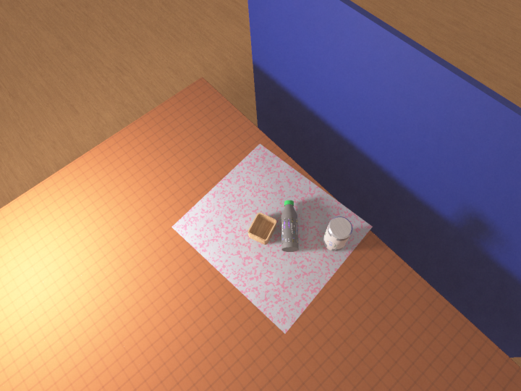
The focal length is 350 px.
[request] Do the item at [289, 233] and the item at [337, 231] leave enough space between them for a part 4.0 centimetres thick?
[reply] yes
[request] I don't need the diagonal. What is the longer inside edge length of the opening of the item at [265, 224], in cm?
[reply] about 6.8 centimetres
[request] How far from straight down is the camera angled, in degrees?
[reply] about 26°
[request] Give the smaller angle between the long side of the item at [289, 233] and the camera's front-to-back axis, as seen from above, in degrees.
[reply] about 6°
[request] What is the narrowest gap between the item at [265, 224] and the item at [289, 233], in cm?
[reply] about 1.5 centimetres
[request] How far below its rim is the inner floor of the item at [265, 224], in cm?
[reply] about 3.3 centimetres
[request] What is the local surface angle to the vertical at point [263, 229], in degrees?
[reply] about 90°
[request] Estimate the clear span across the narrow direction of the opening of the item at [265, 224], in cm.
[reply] about 5.7 centimetres
